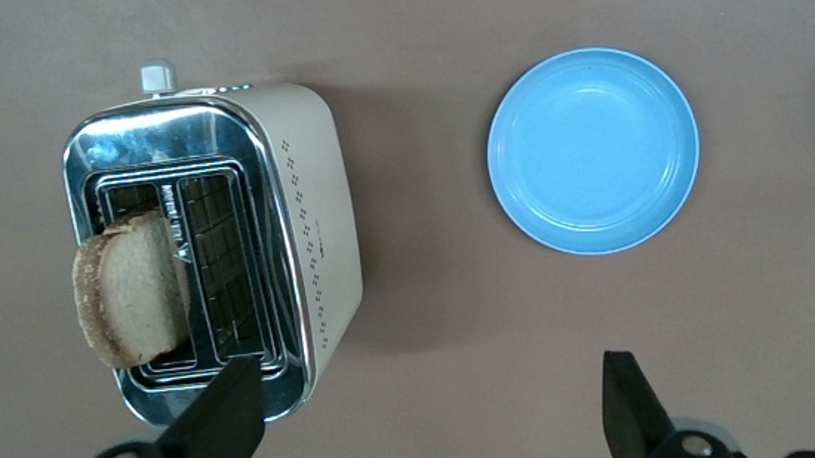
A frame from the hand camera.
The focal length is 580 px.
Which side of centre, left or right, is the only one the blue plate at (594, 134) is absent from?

left

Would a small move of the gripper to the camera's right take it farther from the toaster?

yes

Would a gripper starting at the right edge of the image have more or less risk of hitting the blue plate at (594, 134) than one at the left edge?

more

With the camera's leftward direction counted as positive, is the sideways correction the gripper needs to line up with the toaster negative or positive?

positive

